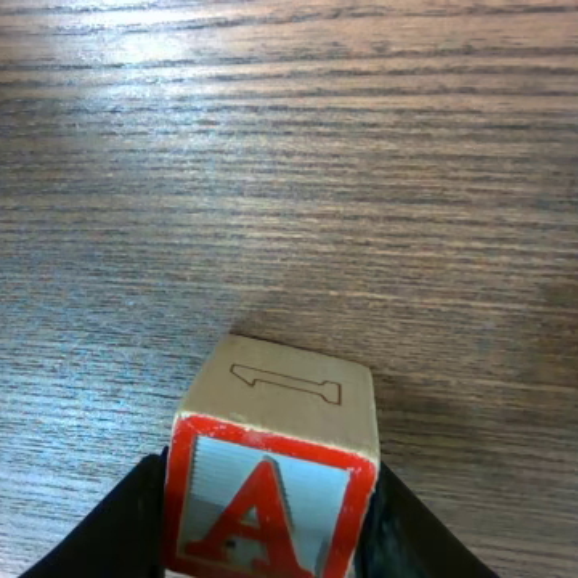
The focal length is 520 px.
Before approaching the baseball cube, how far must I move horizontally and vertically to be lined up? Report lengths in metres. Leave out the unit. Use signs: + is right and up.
0.002, 0.018

